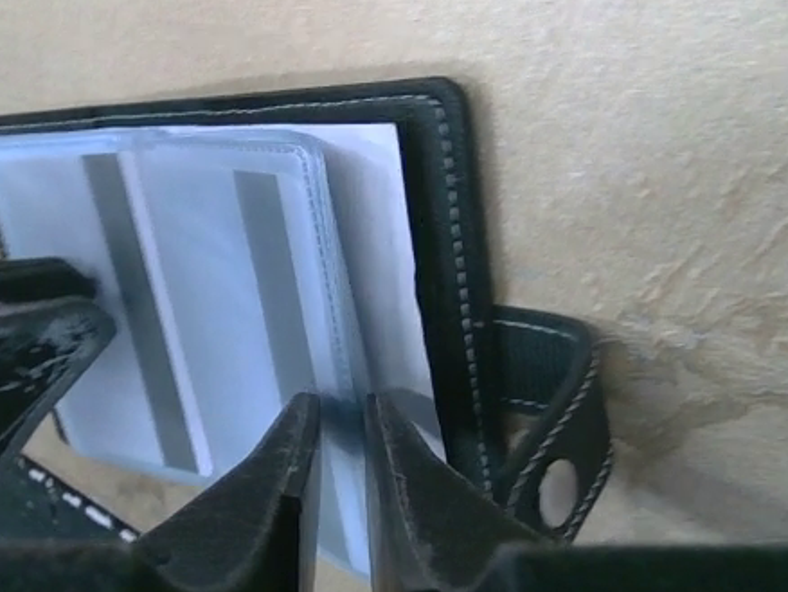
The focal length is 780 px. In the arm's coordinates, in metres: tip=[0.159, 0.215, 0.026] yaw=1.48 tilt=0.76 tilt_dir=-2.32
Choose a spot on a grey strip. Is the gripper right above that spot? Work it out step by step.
Grey strip: pixel (103, 173)
Where the gripper would land: (350, 399)
Offset right in the picture ≈ -0.071 m
Offset up in the picture ≈ 0.033 m
Picture right, in the arm's axes = (cos(yaw), sin(yaw)) = (cos(1.48), sin(1.48)) = (0.091, 0.996)
Picture up, in the arm's axes = (-sin(yaw), cos(yaw)) = (-0.996, 0.091)
Move = offset right · picture right + offset up · picture up = -0.071 · (0.091, 0.996) + 0.033 · (-0.996, 0.091) = (-0.039, -0.068) m
New position = tip + move = (0.159, 0.215) + (-0.039, -0.068) = (0.120, 0.147) m
Distance to move = √((-0.039)² + (-0.068)²) = 0.078 m
Lined up (within 0.02 m)? 0.078 ≥ 0.02, so no
